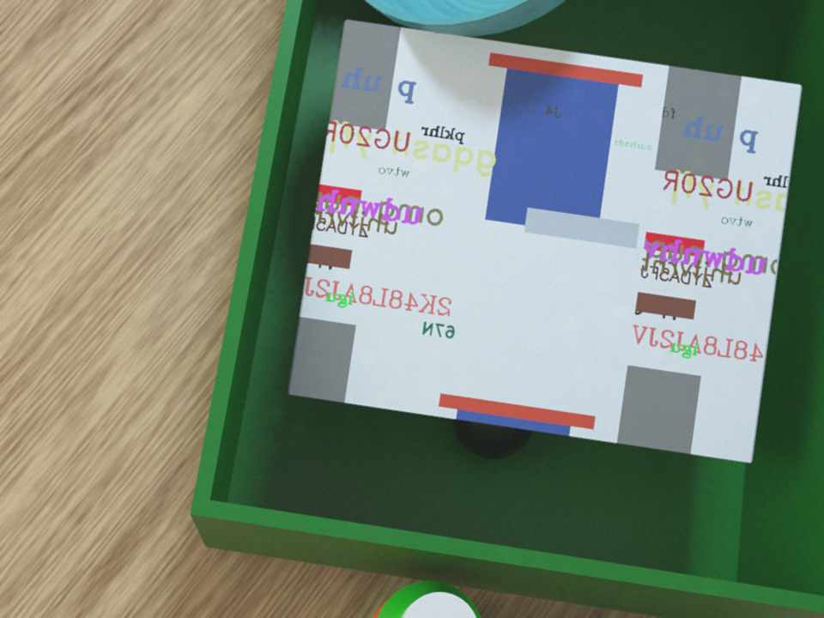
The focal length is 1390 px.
Please compute the straight-line distance between the box at (546, 240) and the spot at (172, 83). I need it in centimetres.
As the crow flies, the box at (546, 240) to the spot at (172, 83) is 24 cm.
Given 30 cm, is the box at (546, 240) nearer the camera than that?
Nope
Tell me if the spot at (641, 107) is beyond 30 cm from the camera.
Yep
In this image, which is closer: the spot at (162, 203) or the spot at (430, 113)?
In this photo, of the spot at (162, 203) and the spot at (430, 113), the one closer to the camera is the spot at (430, 113).
Let me know the depth of the spot at (450, 610). I need it in centimetres.
In camera coordinates, the spot at (450, 610) has a depth of 54 cm.
In this picture, how far from the camera is the spot at (172, 83) (centimetres)?
The spot at (172, 83) sits 72 cm from the camera.
Can you tell how far the spot at (51, 98) is from the camera (centimetres)?
The camera depth at the spot at (51, 98) is 71 cm.
how far away is the spot at (719, 534) from the camera in this shot
I need it in centimetres.
The camera is separated from the spot at (719, 534) by 67 cm.
